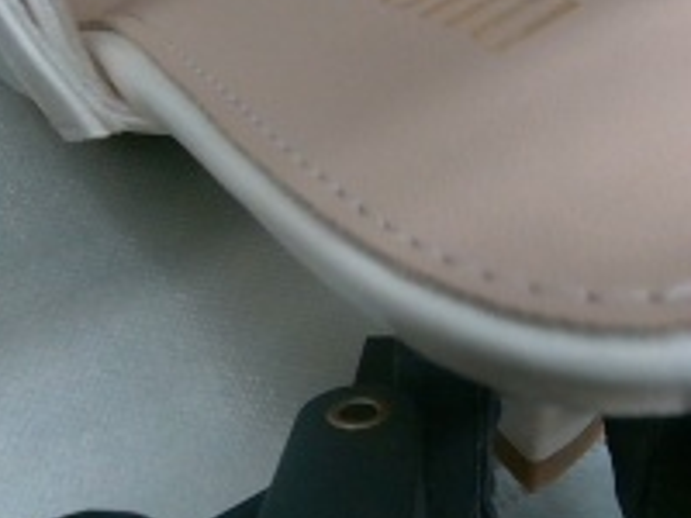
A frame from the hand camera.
> What's the camera's distance to the spot at pixel x=305, y=499? Tell me briefly.
The camera sees the spot at pixel x=305, y=499 at a depth of 66mm.
> In this image, is the spot at pixel x=671, y=509 over 30mm away from the camera? (Y/N)
Y
> is the camera less than 120mm away from the spot at pixel x=202, y=208
(Y/N)
N
